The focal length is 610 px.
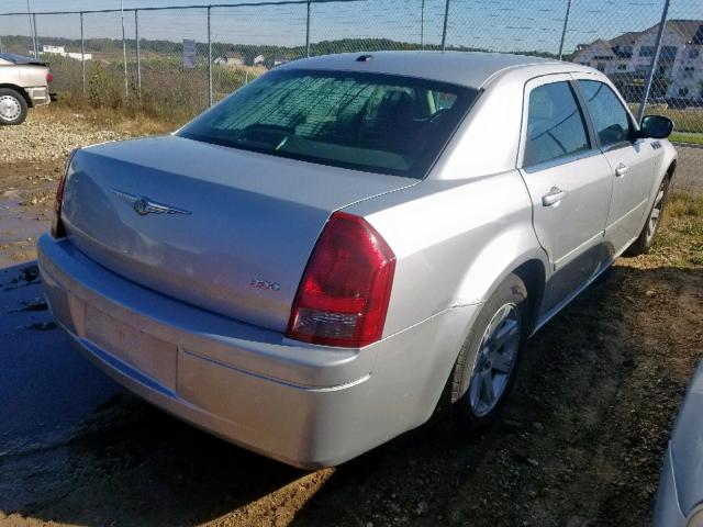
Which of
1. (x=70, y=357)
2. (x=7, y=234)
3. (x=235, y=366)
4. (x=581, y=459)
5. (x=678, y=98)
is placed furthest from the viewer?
(x=678, y=98)

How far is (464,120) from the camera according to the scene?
2520mm

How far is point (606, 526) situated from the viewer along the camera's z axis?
2314 millimetres

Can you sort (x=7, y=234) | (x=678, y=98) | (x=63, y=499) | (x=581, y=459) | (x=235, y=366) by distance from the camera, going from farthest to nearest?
(x=678, y=98)
(x=7, y=234)
(x=581, y=459)
(x=63, y=499)
(x=235, y=366)

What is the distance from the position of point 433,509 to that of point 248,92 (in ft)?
7.28

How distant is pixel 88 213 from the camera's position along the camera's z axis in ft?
7.84

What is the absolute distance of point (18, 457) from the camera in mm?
2486

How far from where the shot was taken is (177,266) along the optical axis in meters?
2.05

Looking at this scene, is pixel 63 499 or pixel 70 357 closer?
pixel 63 499

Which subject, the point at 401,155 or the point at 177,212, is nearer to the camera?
the point at 177,212

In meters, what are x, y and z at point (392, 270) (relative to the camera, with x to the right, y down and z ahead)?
(0.13, 0.02, 1.90)

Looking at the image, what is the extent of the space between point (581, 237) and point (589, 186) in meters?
0.28

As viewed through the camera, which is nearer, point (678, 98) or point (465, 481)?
point (465, 481)

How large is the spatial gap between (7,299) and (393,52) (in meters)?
2.91

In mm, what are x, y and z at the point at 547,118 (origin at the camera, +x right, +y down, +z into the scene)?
(1004, -746, 3104)

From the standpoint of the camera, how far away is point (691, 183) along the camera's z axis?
8.99 metres

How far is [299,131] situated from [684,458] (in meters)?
1.91

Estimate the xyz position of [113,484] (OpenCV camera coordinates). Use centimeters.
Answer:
(-93, 86, 236)

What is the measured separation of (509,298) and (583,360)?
1.29 meters

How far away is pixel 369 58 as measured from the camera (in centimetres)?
313

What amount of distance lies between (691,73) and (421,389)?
25.2 feet

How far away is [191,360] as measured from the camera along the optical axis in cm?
197

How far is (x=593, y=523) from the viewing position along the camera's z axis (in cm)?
233
